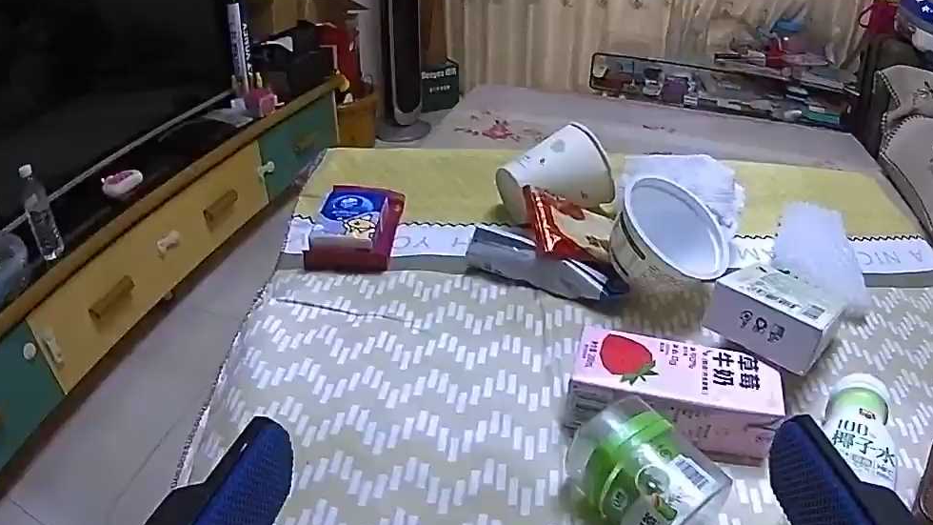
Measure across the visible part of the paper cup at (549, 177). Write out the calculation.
True size: about 9.9 cm
Edge pixels: (499, 194), (608, 158)
Size in the image = sqrt((608 - 499)^2 + (194 - 158)^2) = 115 px
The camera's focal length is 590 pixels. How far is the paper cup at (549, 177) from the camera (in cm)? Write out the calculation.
Distance from the camera = focal length * true size / size in the image = 590 * 9.9 / 115 = 50.8 cm
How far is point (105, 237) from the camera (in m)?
1.17
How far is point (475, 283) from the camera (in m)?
0.44
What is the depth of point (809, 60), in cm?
250.9
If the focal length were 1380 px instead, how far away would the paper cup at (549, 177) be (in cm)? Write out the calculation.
Distance from the camera = focal length * true size / size in the image = 1380 * 9.9 / 115 = 118.8 cm
